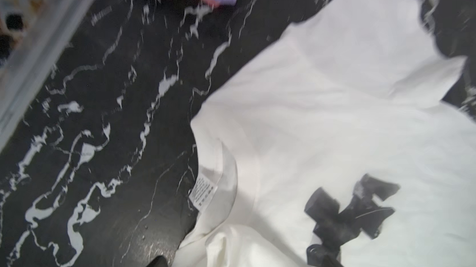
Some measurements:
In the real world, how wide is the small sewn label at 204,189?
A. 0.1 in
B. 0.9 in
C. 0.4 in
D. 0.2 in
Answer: B
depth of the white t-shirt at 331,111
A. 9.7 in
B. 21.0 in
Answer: A
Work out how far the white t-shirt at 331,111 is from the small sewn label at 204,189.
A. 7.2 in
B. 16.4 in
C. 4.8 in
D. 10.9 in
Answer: A
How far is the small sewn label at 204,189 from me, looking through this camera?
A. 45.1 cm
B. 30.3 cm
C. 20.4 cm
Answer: C
